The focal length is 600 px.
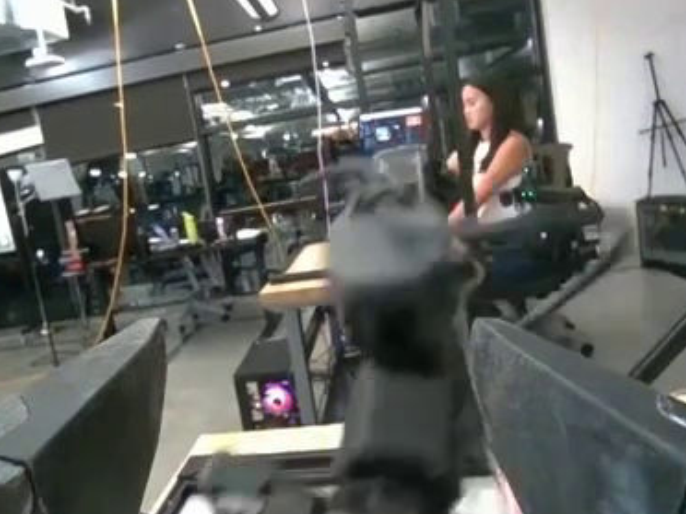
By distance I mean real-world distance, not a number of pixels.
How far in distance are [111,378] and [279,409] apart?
2314 millimetres

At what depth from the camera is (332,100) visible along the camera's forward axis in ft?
15.480

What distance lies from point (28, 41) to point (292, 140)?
219.5 centimetres

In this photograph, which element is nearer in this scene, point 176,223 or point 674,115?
point 176,223

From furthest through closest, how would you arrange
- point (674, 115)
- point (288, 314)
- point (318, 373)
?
point (674, 115) > point (318, 373) > point (288, 314)

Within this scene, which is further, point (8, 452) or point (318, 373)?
point (318, 373)

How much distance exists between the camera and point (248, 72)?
4.658 metres

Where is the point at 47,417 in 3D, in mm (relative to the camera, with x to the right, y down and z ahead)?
(-34, 18, 65)

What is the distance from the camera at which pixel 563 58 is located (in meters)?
5.044

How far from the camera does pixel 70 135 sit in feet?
15.170

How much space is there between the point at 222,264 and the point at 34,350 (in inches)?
62.79

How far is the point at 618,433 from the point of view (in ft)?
0.240

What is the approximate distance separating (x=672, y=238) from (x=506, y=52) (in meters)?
1.908

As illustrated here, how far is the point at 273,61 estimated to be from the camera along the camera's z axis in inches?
183.43

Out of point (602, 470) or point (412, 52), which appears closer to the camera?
point (602, 470)

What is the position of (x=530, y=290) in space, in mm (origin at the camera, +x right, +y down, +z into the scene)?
(671, 119, 2290)

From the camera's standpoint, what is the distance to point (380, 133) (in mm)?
3482

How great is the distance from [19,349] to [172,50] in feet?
8.758

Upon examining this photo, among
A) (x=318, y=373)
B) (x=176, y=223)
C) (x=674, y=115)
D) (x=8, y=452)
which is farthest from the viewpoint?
(x=674, y=115)

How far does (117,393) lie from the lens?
7.7cm

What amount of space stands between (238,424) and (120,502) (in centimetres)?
298.0

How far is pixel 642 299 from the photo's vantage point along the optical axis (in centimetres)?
401.5

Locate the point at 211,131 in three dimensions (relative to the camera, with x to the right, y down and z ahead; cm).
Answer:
(-106.4, -100.9, 469.5)
